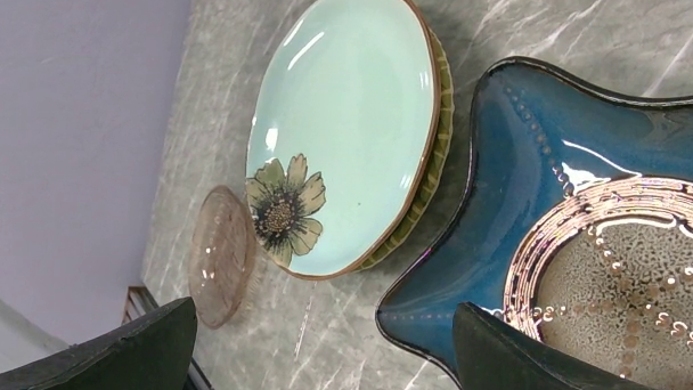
Question: If you kept only the pixel columns with index above width / 2, would the part of the blue star-shaped plate at (x=552, y=136) still be visible?
Answer: yes

Question: Which way should the wrist camera pan, left or right, to bring the blue star-shaped plate at (x=552, y=136) to the middle of the image?
Answer: right

